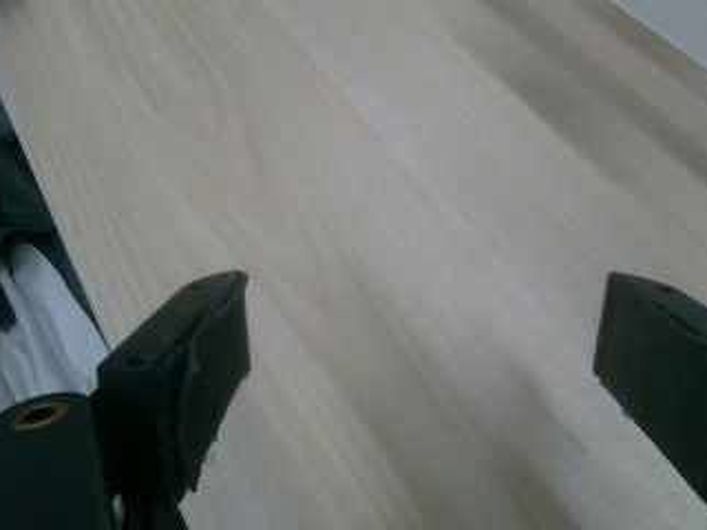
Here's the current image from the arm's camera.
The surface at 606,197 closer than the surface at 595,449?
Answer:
No
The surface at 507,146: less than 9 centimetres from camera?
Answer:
No
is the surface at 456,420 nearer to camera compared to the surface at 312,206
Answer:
Yes
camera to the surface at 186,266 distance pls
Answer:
15.5 centimetres or so.
